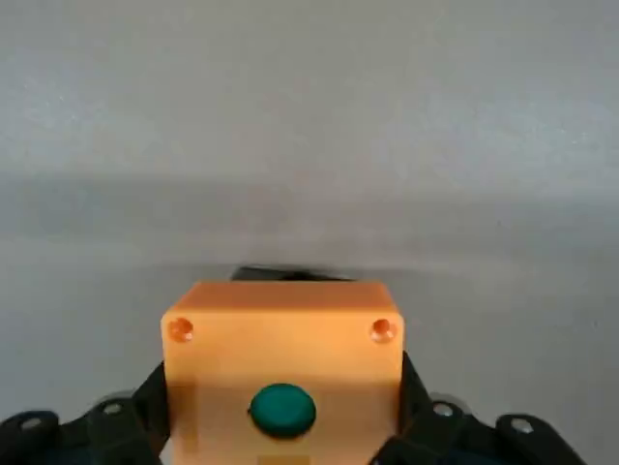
teleop here, will the green button at <280, 409> fit between the pads at 10 millimeters open?
[A] No [B] Yes
A
What is the true 3D distance from the green button at <280, 409> to the orange button box at <282, 340>?
24 millimeters.
Where along the depth axis is the orange button box at <282, 340>, counting from the camera?
[A] 117 millimeters [B] 68 millimeters [C] 40 millimeters [D] 201 millimeters
A
